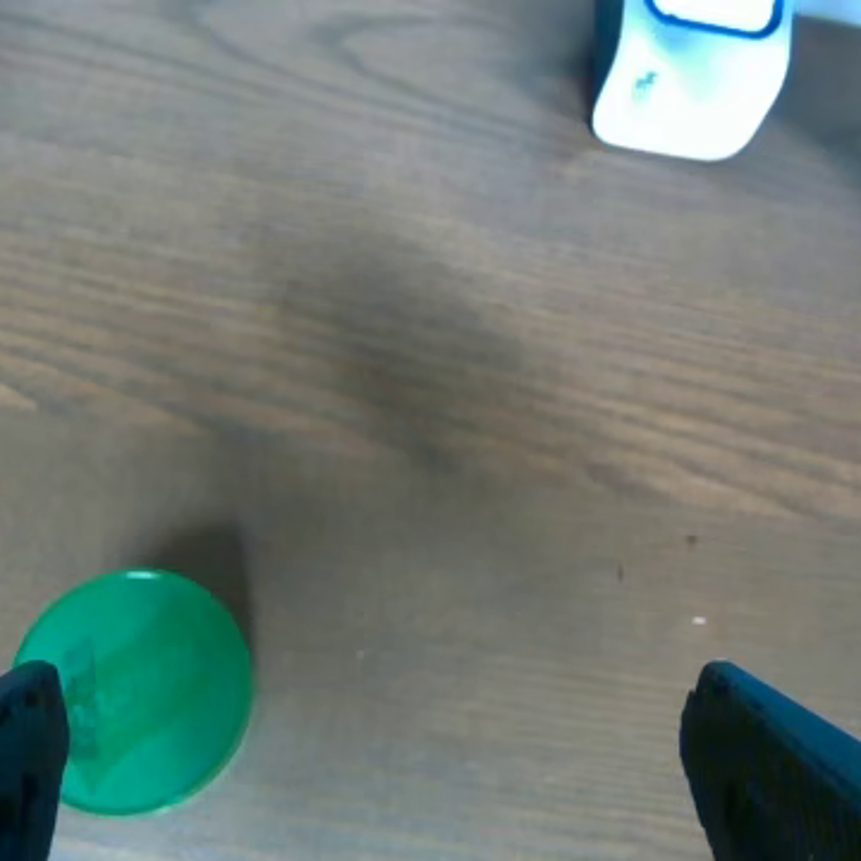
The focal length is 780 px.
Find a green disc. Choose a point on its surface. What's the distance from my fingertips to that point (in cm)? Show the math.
Where the fingertips would meet: pixel (361, 706), depth ≈ 9.5 cm
Green disc: pixel (137, 634), depth ≈ 21.1 cm
Ahead = object depth − fingertip depth = 21.1 − 9.5 = 11.6 cm
Right of the fingertips ≈ -6.2 cm
Down from the fingertips ≈ 2.2 cm
Straight-line distance = √(ahead² + right² + down²) = √(11.6² + (-6.2)² + 2.2²) = 13.3 cm
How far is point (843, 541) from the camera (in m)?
0.350
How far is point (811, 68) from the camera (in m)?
0.478
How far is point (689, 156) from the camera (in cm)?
42.9
